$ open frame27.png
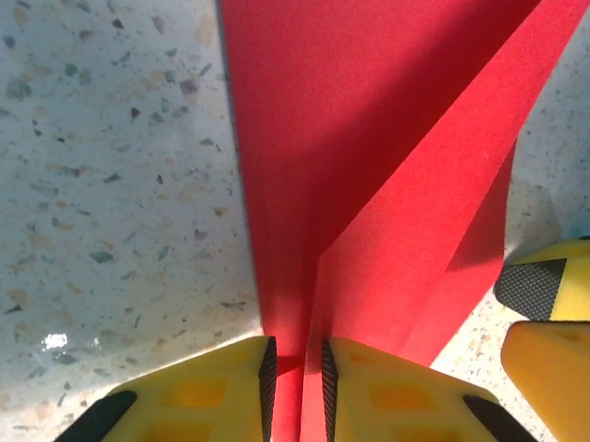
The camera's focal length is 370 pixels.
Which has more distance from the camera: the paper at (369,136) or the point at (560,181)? the point at (560,181)
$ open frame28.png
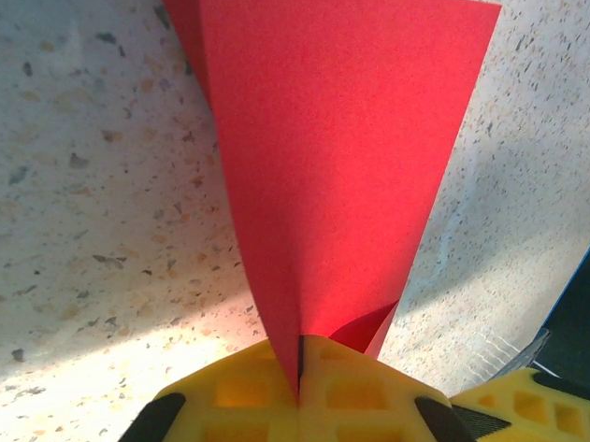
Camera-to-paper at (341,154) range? 9.7 cm
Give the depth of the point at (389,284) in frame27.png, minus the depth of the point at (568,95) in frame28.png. -7.5 cm
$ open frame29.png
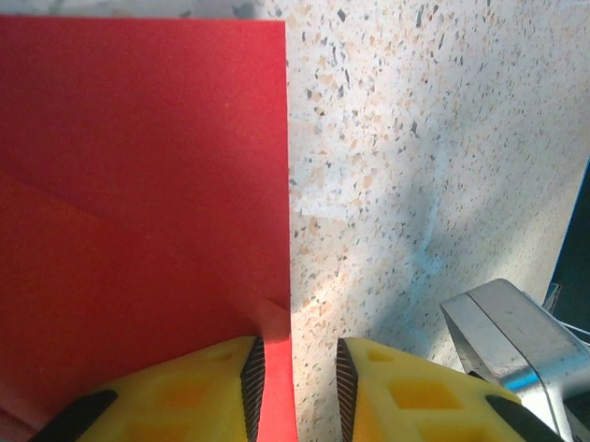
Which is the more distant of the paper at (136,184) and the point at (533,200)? the point at (533,200)
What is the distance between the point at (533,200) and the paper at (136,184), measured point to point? 29.3 cm
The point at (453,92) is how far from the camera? 13.1 cm
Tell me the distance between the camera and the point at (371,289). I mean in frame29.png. 13.0 cm
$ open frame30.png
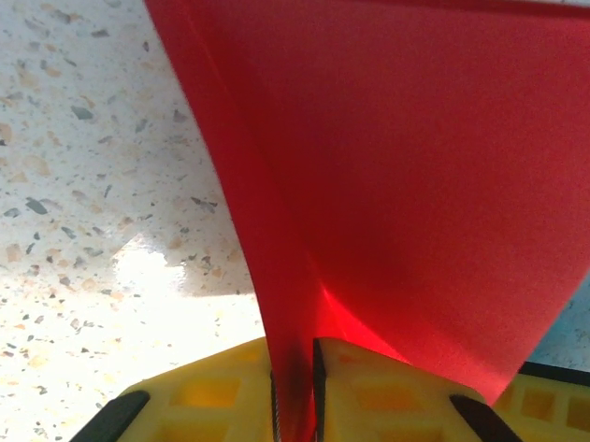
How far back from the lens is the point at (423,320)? 11.2 cm
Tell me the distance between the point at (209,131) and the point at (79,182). 3.5 cm
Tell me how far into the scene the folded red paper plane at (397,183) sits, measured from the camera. 9.4 cm
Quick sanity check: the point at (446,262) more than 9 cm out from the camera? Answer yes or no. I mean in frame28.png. yes
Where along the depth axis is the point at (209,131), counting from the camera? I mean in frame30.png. 8.4 cm
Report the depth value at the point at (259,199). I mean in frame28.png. 8.5 cm
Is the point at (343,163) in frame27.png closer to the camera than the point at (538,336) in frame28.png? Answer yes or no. yes
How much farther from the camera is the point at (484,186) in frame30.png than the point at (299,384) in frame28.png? 3.0 cm
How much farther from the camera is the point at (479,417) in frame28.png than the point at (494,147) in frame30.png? 3.4 cm
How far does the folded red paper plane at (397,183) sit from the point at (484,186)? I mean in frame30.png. 2.3 cm
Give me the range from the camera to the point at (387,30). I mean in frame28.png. 8.9 cm
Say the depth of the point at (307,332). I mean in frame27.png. 10.6 cm
